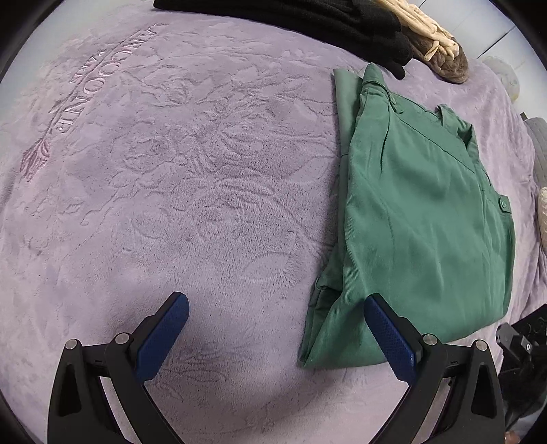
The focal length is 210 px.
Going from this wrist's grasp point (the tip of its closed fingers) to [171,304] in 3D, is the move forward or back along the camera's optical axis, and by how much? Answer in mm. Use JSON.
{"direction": "back", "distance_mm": 41}

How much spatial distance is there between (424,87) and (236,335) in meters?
0.503

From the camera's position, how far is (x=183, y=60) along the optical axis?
13.9cm

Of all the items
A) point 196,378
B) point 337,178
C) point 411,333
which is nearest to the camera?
point 411,333

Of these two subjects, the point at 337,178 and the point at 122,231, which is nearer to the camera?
the point at 122,231

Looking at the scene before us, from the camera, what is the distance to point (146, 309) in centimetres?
10.2

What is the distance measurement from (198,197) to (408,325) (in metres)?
0.134

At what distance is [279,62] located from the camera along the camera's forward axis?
0.164 meters

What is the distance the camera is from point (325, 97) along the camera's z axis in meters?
0.167

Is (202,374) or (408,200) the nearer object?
(202,374)

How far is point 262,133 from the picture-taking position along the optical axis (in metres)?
0.142

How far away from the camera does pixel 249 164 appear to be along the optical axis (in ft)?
0.444

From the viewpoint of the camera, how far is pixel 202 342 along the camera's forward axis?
0.351ft

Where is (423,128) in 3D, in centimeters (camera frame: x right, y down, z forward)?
(17.8, -12.4, 18.3)

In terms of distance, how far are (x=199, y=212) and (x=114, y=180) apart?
6.8cm

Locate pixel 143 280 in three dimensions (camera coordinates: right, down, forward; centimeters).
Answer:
(-7.8, 2.9, 10.6)

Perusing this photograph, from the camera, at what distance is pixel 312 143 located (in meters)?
0.151

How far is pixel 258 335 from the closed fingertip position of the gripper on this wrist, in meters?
0.033

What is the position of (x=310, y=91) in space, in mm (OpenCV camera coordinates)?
(34, -131, 164)

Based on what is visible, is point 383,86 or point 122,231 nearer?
point 122,231

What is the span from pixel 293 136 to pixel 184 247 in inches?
4.37

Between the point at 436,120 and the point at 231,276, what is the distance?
1.101 ft

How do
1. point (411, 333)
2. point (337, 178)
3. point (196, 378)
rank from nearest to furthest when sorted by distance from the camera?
point (411, 333) < point (196, 378) < point (337, 178)

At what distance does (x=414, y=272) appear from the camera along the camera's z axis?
13.5 cm

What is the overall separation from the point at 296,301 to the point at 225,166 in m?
0.098

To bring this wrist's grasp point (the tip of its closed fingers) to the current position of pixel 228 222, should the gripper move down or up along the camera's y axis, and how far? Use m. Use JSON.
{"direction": "up", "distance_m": 0.040}

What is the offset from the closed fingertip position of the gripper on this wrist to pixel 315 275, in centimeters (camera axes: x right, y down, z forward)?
(2.7, -0.6, 0.3)
